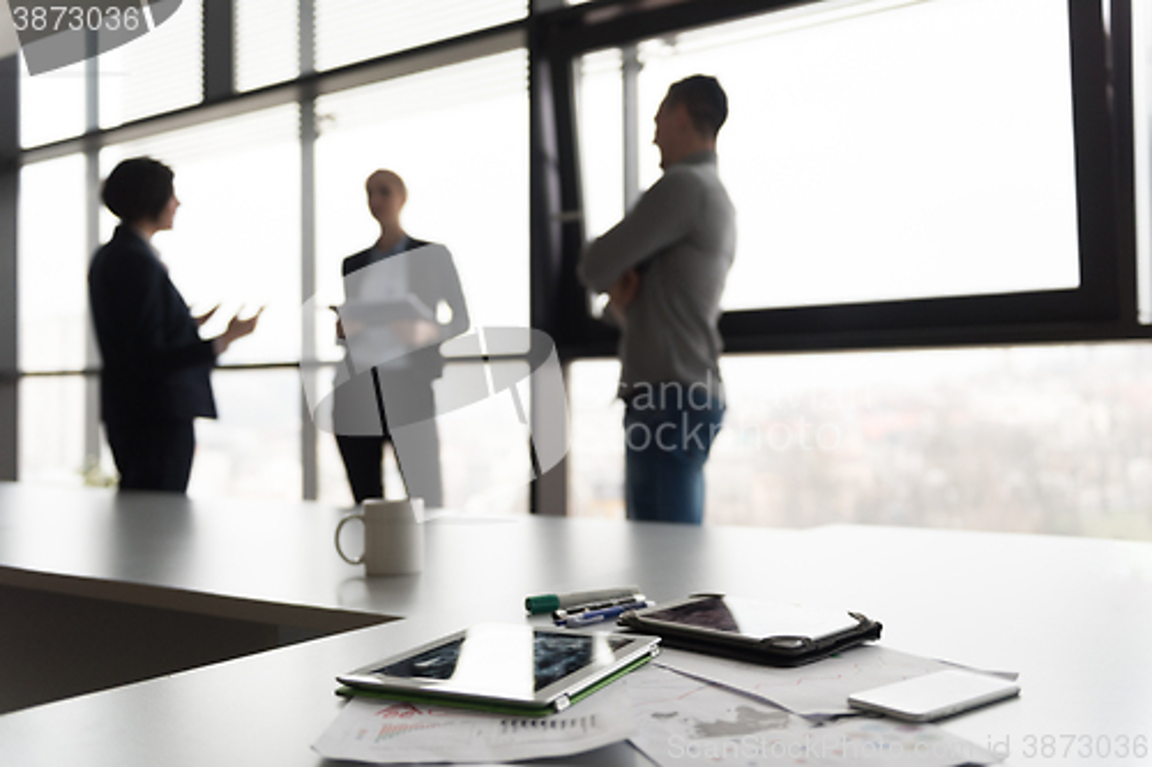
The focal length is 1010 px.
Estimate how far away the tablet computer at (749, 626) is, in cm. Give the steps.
Edges: (627, 612), (857, 645)
Physical span parallel to the image plane ≈ 18.4 cm
Apparent span = √((857 − 627)² + (645 − 612)²) = 232 px
Distance = focal length × physical span / apparent span = 1010 × 18.4 / 232 = 80.1 cm
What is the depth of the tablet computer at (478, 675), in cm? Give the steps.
Edges: (337, 681), (659, 641)
Physical span parallel to the image plane ≈ 21.9 cm
Apparent span = √((659 − 337)² + (681 − 641)²) = 324 px
Distance = focal length × physical span / apparent span = 1010 × 21.9 / 324 = 68.3 cm
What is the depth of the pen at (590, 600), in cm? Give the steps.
Edges: (524, 606), (641, 594)
Physical span parallel to the image plane ≈ 11.2 cm
Apparent span = √((641 − 524)² + (606 − 594)²) = 118 px
Distance = focal length × physical span / apparent span = 1010 × 11.2 / 118 = 95.9 cm
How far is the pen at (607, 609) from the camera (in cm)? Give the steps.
Edges: (552, 621), (650, 602)
Physical span parallel to the image plane ≈ 9.3 cm
Apparent span = √((650 − 552)² + (621 − 602)²) = 100 px
Distance = focal length × physical span / apparent span = 1010 × 9.3 / 100 = 93.9 cm
